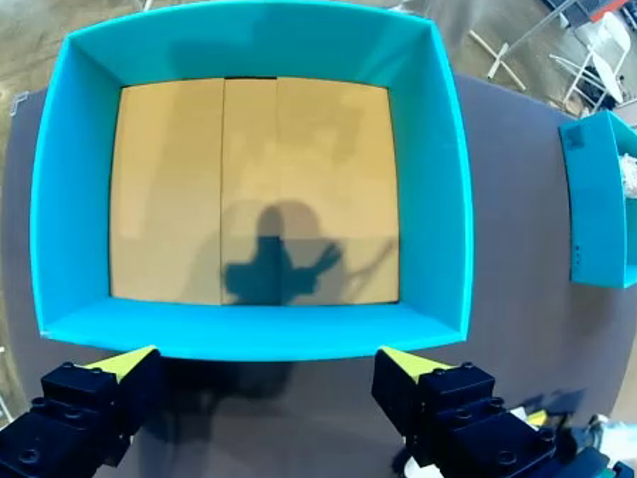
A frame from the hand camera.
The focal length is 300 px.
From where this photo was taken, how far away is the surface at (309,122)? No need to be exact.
34 centimetres
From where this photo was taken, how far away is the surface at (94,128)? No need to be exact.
25 centimetres
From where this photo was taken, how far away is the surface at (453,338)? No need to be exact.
23 centimetres
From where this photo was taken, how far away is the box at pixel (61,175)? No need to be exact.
20 centimetres
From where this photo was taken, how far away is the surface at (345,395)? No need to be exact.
35 centimetres
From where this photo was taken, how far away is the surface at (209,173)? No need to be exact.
32 centimetres
